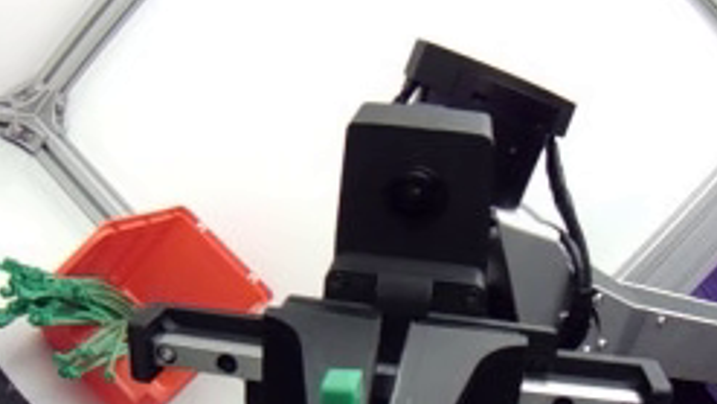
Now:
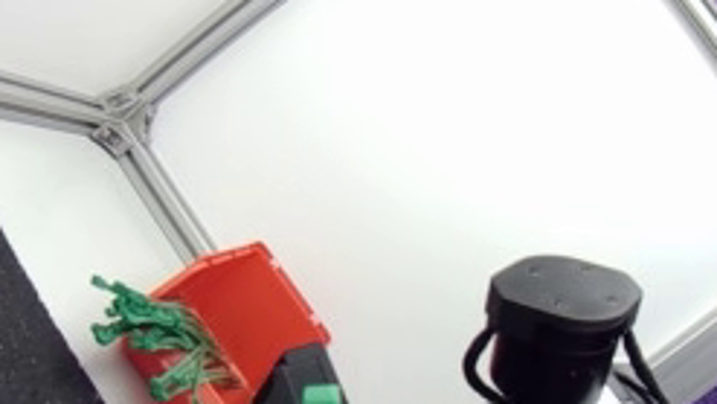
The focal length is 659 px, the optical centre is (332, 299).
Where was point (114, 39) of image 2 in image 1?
[6, 30]
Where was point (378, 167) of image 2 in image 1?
[299, 110]
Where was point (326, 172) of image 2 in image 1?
[246, 126]
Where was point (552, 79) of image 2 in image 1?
out of view
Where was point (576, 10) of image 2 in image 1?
out of view
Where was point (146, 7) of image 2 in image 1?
out of view
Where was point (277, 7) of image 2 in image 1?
out of view
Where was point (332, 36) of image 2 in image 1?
out of view
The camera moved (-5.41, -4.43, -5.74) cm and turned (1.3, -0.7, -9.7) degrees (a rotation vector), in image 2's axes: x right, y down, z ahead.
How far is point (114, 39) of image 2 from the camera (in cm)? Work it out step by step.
Same point in image 1: (6, 30)
Lens distortion: too large to triangulate
Depth by eye ~ 74.8 cm
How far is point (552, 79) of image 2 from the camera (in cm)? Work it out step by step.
Same point in image 1: out of view, so can't triangulate
Depth by eye ~ 78.4 cm
